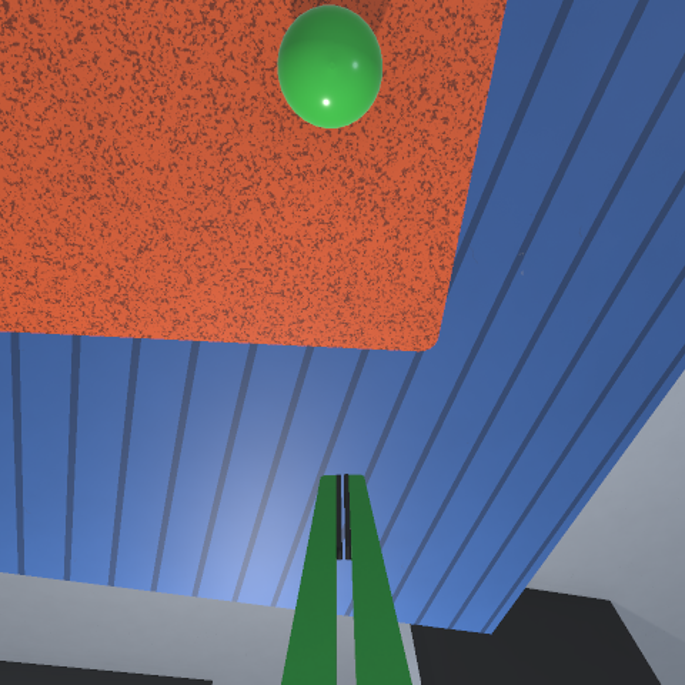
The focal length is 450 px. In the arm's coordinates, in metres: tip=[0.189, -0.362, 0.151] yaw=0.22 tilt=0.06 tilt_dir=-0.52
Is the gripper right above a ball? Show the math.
Ball: pixel (330, 66)
Going straight down, the gripper lands at: (328, 314)
Error right in the picture ≈ 0.003 m
Error up in the picture ≈ 0.117 m
Picture right, in the arm's axes = (cos(yaw), sin(yaw)) = (cos(0.22), sin(0.22)) = (0.976, 0.218)
Picture up, in the arm's axes = (-sin(yaw), cos(yaw)) = (-0.218, 0.976)
Move = error right * picture right + error up * picture up = 0.003 * (0.976, 0.218) + 0.117 * (-0.218, 0.976) = (-0.023, 0.115) m
Goal = tip + move = (0.189, -0.362) + (-0.023, 0.115) = (0.166, -0.247) m
Length of the move = sqrt((-0.023)^2 + 0.115^2) = 0.117 m
Lined up (within 0.02 m)? 0.117 >= 0.02, so no
